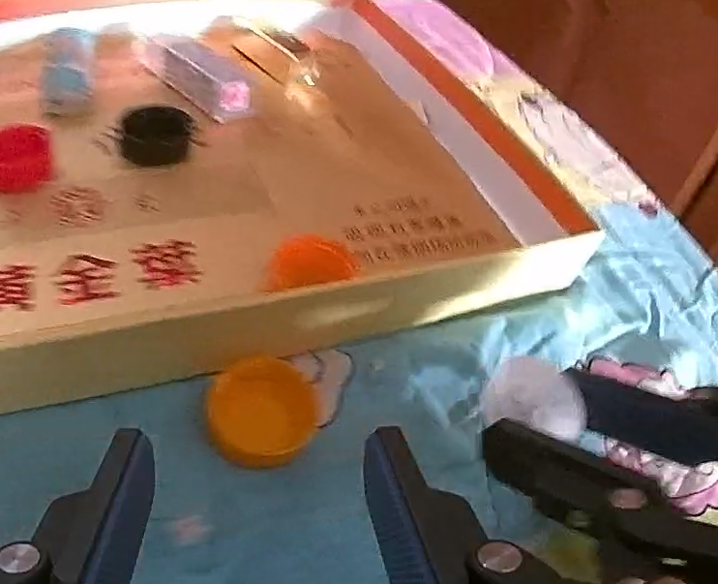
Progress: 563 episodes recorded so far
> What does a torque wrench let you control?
how tightly a fastener is turned
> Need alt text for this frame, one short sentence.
Black gripper fingers reach toward a round plastic cap beside a shallow box holding small items.
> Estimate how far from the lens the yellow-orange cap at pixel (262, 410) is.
161 millimeters
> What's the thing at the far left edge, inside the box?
a red round plastic cap
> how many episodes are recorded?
563 episodes
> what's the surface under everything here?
a light blue patterned cloth
